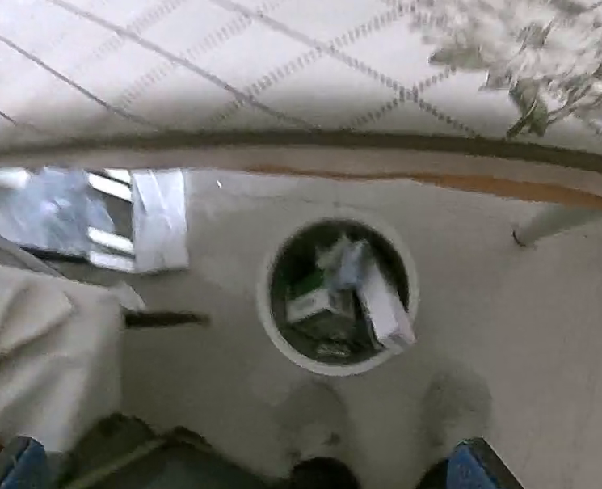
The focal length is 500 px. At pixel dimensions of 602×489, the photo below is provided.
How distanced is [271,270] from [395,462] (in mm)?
474

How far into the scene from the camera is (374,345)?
74.9cm

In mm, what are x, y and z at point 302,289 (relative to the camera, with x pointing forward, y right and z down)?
(810, 3, 73)

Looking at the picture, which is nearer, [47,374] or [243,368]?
[47,374]

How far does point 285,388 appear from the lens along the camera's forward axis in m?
0.982

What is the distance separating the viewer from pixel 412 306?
0.708 m

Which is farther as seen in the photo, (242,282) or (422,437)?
(242,282)

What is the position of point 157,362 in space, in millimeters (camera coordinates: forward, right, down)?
(1060, -321, 262)

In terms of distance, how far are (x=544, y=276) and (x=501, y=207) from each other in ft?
0.521

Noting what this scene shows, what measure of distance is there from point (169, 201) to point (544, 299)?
811mm

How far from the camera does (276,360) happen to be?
3.267 feet

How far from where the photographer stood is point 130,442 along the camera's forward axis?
2.889 feet

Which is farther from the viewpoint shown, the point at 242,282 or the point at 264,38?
the point at 242,282

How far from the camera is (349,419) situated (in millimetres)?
943

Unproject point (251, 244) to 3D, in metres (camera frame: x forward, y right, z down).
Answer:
(1.043, -0.103, 0.000)

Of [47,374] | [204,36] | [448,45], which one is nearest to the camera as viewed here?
[448,45]

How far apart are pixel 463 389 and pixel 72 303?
712 mm

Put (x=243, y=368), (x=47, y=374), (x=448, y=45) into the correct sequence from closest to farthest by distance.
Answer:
(x=448, y=45), (x=47, y=374), (x=243, y=368)

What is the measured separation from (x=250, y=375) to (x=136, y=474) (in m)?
0.317

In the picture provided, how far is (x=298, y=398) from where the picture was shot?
0.973 metres

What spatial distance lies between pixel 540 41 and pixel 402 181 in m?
0.713

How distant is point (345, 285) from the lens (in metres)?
0.779

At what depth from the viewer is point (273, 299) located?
77.6 centimetres
